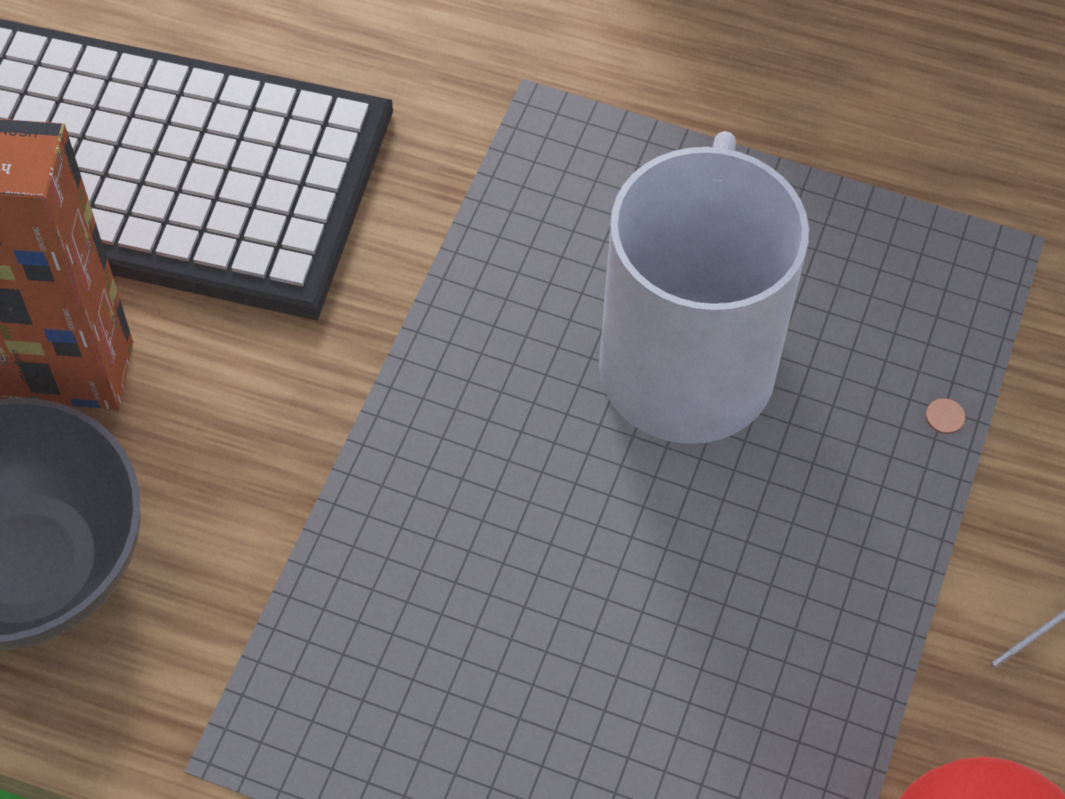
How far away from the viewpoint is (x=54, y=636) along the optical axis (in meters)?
0.810

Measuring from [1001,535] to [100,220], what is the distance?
0.449m

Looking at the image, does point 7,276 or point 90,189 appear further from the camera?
point 90,189

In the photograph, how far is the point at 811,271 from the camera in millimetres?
942

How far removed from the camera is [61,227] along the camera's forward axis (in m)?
0.780

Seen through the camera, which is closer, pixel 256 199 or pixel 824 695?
pixel 824 695

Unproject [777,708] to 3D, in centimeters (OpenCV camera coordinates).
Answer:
(10.5, 13.2, 82.9)

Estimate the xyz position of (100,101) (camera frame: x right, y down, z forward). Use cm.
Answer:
(-21.6, -14.9, 96.8)

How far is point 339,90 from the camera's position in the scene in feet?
3.208

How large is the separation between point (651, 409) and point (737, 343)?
0.070 metres

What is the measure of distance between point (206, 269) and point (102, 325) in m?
0.080

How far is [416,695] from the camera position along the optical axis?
830 millimetres

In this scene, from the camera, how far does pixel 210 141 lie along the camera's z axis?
0.957m

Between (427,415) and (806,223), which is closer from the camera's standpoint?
(806,223)

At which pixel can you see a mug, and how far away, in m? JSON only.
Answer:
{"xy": [700, 255], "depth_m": 0.902}

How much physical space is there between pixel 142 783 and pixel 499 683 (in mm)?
156

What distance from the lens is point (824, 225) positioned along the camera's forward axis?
0.956m

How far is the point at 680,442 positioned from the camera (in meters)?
0.893
